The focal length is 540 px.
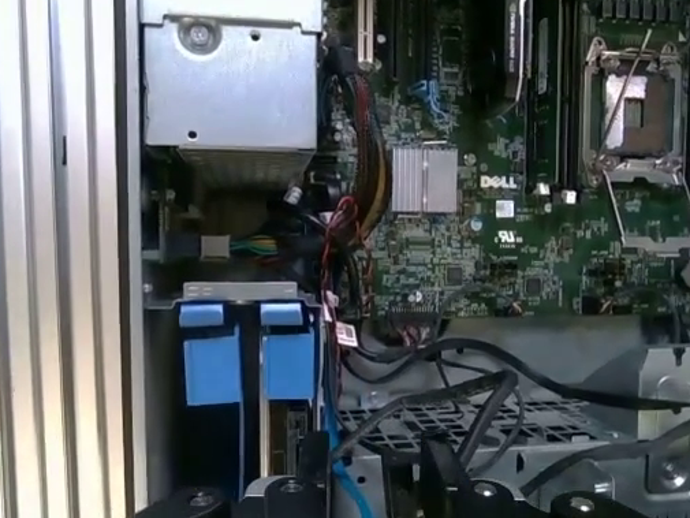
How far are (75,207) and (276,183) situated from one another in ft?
0.46

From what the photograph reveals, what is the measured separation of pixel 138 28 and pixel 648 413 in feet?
1.05

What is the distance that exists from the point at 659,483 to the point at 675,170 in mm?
218

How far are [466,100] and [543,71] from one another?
0.171ft

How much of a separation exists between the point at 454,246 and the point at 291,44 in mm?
202

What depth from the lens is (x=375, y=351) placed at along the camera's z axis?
362 mm

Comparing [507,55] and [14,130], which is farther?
[14,130]

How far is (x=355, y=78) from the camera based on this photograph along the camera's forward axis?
28.5cm

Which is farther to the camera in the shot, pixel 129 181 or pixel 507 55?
pixel 507 55

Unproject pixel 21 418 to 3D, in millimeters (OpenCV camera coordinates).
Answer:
(-208, 102, 334)

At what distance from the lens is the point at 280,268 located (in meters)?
0.30

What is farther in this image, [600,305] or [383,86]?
[600,305]

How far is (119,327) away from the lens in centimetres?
34.9

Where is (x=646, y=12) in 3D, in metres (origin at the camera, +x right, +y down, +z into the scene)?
(0.209, -0.170, 0.386)

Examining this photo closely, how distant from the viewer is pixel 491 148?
0.37 meters

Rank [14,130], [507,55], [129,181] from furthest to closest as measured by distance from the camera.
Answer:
[14,130] → [507,55] → [129,181]

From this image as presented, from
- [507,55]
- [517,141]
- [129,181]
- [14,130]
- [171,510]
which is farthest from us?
[517,141]

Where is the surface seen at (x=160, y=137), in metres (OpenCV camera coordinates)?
(-0.066, -0.043, 0.194)

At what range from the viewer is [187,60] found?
0.20m

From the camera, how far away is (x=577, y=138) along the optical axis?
0.38m

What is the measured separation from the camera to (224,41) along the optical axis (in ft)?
0.66

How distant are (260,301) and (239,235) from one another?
0.14 meters

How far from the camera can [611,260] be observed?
0.39 m
